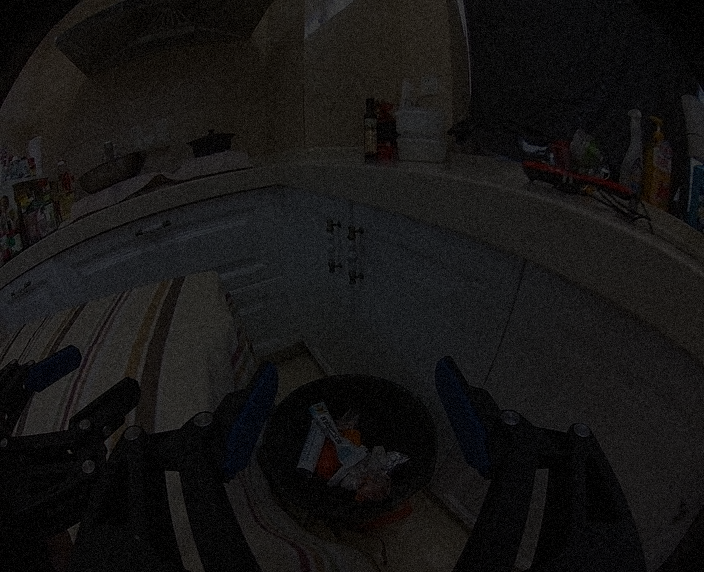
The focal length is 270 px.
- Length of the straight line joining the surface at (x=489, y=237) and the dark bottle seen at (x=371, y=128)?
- 76.3 cm
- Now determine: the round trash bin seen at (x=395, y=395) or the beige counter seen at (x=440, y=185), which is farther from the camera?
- The round trash bin
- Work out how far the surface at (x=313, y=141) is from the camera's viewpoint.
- 81.2 cm
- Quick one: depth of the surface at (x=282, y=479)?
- 30.4 cm
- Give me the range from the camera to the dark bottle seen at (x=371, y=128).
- 79.5 cm
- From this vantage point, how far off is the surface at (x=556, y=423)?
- 23.3 cm
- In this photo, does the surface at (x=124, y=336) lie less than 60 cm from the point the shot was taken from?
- Yes
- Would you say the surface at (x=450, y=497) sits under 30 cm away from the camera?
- No
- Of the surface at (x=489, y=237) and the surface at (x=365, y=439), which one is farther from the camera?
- The surface at (x=365, y=439)
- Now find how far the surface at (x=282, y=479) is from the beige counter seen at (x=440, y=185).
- 42.9 cm
